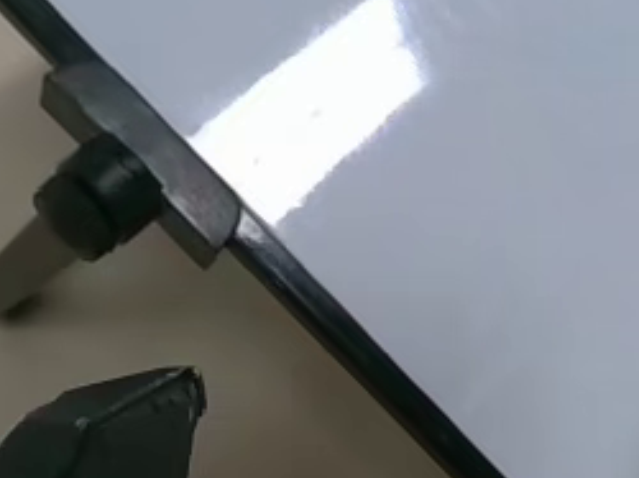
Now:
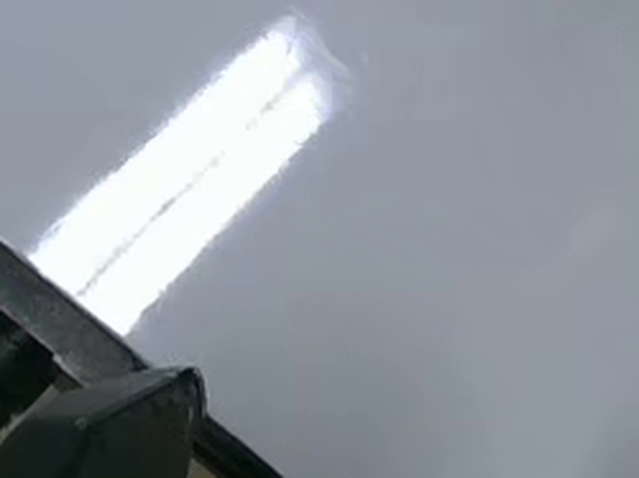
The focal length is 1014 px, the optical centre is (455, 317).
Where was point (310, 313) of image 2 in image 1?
[411, 185]
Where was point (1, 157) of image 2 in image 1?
out of view
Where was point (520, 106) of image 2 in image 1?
[634, 12]
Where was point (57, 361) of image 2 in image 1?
[166, 194]
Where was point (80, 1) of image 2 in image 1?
out of view
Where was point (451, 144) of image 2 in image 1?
[562, 41]
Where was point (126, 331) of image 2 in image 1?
[232, 177]
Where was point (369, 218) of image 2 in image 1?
[476, 102]
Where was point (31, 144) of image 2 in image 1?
out of view
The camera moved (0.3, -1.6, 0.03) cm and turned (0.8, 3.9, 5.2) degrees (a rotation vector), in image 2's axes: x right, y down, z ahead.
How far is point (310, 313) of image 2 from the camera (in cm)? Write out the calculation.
Match in image 1: (411, 185)
Lens distortion: small
With the camera's turn undone = (411, 185) rotated by (-0.8, -3.9, -5.2) degrees = (331, 206)
Shift in y = 206 - 313 = -107 px
Pixels from centre = 206 - 317 = -111 px
Depth = (focal length * move down - pixels from centre * move ahead) / shift = (1014 * (-1.6) - (-111) * 0.03) / (-107) = (-1622.4 - (-3.33)) / (-107) = -1619.07 / (-107) = 15.1 cm
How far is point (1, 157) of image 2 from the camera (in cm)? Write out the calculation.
Match in image 1: out of view, so can't triangulate
Depth: about 13.5 cm
